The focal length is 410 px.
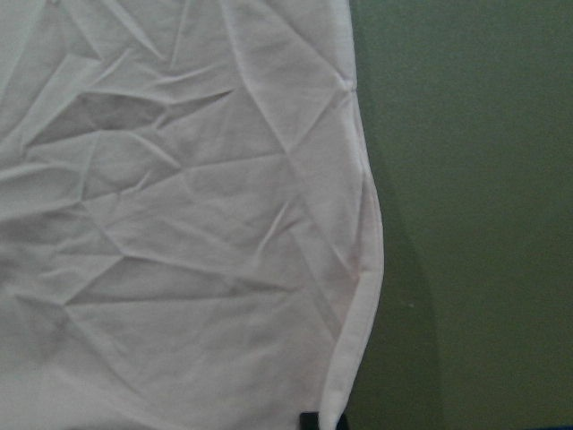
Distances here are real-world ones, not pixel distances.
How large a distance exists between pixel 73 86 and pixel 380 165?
128mm

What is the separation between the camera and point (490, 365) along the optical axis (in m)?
0.16

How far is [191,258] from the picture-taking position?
16.5 centimetres

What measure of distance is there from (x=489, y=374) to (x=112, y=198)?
16.2 cm

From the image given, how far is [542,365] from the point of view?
0.15 metres

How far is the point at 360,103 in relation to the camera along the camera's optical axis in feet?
0.53

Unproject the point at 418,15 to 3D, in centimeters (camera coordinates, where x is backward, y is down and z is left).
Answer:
(-15.9, -7.6, -5.0)

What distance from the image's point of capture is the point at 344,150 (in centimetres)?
16.1

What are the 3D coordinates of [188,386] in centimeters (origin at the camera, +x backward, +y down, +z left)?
(-16.6, 6.9, 4.0)

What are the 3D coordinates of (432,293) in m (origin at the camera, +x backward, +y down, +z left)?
(-0.158, 0.030, -0.055)

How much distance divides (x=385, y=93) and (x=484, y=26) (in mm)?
45

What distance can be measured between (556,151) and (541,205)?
0.82 inches

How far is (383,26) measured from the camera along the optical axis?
0.525ft

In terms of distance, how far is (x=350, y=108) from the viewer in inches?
6.32

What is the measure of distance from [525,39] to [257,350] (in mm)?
157

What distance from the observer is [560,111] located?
15.5cm

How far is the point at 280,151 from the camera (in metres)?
0.16

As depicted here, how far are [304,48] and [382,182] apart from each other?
60 millimetres
